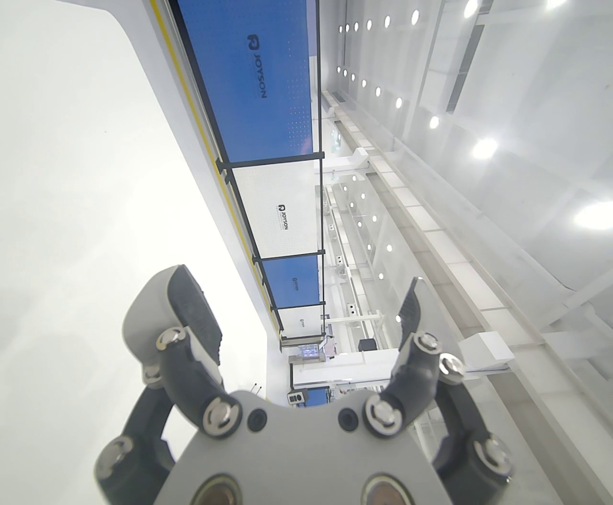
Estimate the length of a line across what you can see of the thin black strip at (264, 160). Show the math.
Physical span ≈ 104.8 cm
Edges: (218, 166), (324, 154)
Span in pixels = √((324 - 218)² + (166 - 154)²) = 107 px
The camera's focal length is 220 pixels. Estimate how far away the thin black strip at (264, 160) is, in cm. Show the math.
Distance from the camera = focal length · physical span / span in pixels = 220 · 104.8 / 107 = 215.5 cm
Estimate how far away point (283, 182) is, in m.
2.220
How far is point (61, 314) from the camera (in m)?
0.180
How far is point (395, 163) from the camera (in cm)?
524.5
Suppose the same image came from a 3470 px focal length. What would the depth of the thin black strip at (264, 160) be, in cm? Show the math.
Distance from the camera = focal length · physical span / span in pixels = 3470 · 104.8 / 107 = 3398.7 cm
